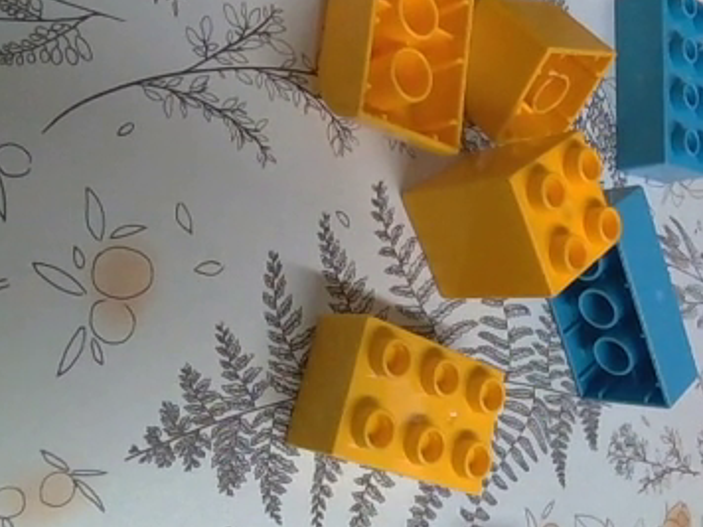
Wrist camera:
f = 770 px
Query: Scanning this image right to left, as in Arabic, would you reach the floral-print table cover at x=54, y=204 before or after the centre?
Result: after
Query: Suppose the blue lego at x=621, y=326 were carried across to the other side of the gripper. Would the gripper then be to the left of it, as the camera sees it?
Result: no
